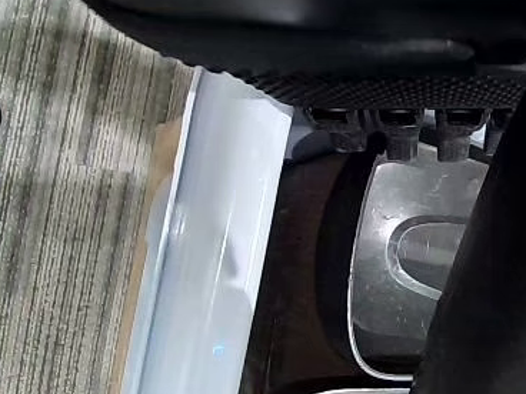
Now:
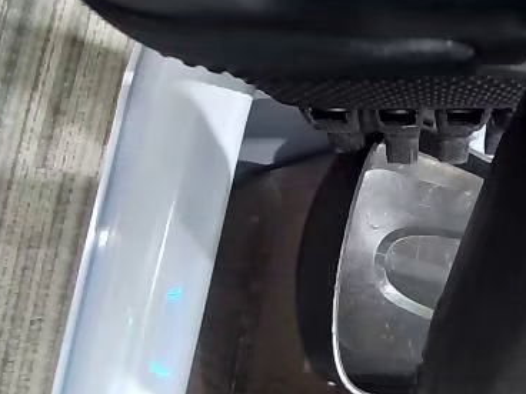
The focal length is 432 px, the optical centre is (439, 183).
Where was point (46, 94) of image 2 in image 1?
[84, 96]
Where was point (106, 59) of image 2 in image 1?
[137, 60]
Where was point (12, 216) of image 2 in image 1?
[57, 210]
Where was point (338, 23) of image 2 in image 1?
on the gripper
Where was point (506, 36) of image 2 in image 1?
on the gripper
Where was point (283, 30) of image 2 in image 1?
on the gripper
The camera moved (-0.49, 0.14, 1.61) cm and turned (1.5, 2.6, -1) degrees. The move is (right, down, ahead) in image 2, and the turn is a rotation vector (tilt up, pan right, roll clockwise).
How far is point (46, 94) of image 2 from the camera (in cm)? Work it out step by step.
Match in image 1: (84, 96)
Lens distortion: small
Corrected for the turn = (84, 96) rotated by (-1.5, -2.6, 1) degrees = (53, 98)
Disparity in x = 53 − 46 = 7 px, too small to triangulate
Depth ≈ 43.0 cm
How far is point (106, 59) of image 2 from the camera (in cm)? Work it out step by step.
Match in image 1: (137, 60)
Lens distortion: small
Corrected for the turn = (137, 60) rotated by (-1.5, -2.6, 1) degrees = (111, 63)
Disparity in x = 111 − 106 = 5 px, too small to triangulate
Depth ≈ 46.3 cm
